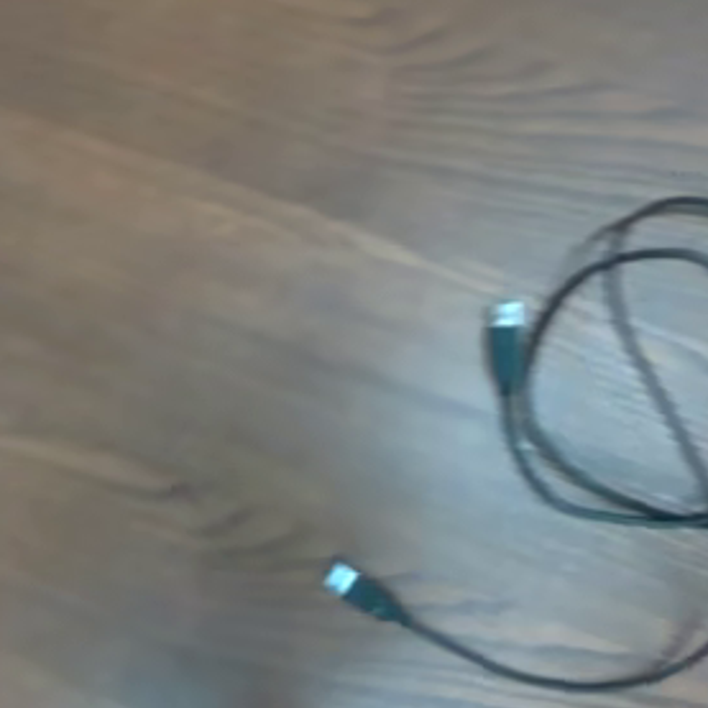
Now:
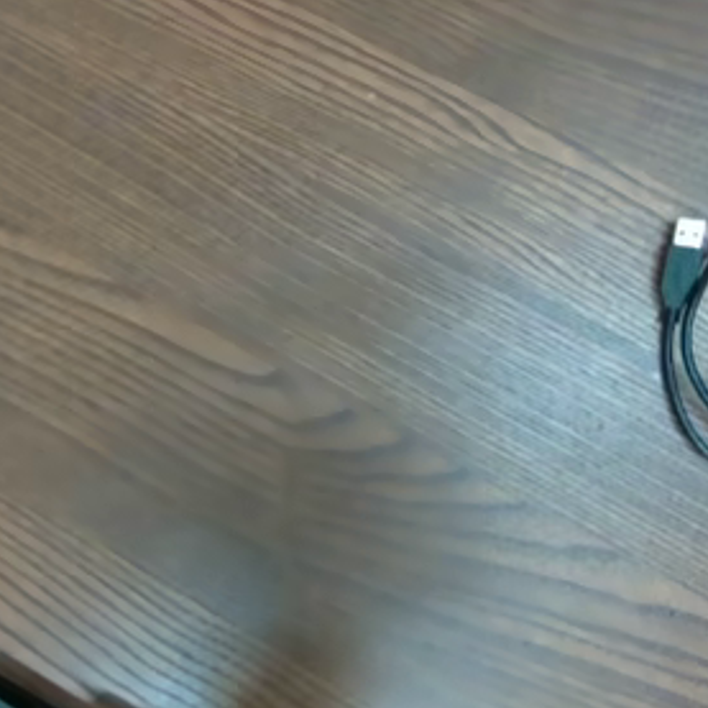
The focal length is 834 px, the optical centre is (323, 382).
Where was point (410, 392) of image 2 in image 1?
[299, 485]
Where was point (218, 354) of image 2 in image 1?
[122, 476]
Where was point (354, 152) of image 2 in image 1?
[219, 279]
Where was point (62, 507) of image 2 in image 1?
out of view
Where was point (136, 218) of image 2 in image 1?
[33, 364]
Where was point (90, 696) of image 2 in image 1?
out of view
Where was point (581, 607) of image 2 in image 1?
[481, 657]
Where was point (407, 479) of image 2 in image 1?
[308, 565]
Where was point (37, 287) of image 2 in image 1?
out of view
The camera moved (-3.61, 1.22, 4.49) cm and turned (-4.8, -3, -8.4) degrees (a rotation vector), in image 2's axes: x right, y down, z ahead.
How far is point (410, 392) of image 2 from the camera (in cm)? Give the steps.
In image 1: (299, 485)
Lens distortion: small
With the camera's turn undone = (299, 485) rotated by (4.8, 3, 8.4) degrees = (333, 413)
Shift in x = 333 - 410 = -77 px
Pixels from centre = 333 - 323 = 10 px
Depth = (focal length * move right - pixels from centre * move ahead) / shift = (834 * (-3.61) - 10 * 4.49) / (-77) = (-3010.74 - 44.9) / (-77) = -3055.64 / (-77) = 39.7 cm
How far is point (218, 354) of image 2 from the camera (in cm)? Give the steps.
In image 1: (122, 476)
Lens distortion: small
With the camera's turn undone = (122, 476) rotated by (4.8, 3, 8.4) degrees = (162, 379)
Shift in x = 162 - 218 = -56 px
Pixels from centre = 162 - 323 = -161 px
Depth = (focal length * move right - pixels from centre * move ahead) / shift = (834 * (-3.61) - (-161) * 4.49) / (-56) = (-3010.74 - (-722.89)) / (-56) = -2287.85 / (-56) = 40.9 cm
